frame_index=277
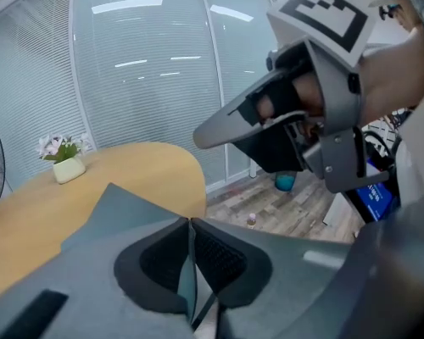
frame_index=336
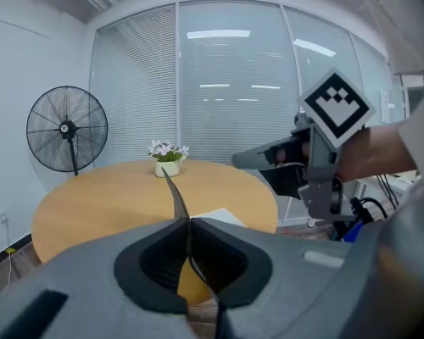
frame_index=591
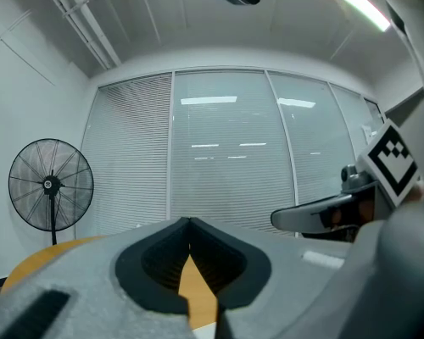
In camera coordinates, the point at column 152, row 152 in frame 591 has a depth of 1.032 meters.
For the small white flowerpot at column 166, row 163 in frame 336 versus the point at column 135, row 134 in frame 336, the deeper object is the point at column 135, row 134 in frame 336.
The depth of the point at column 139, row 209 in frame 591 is 0.953 meters.
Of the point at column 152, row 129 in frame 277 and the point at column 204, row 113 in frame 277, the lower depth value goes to the point at column 152, row 129 in frame 277.
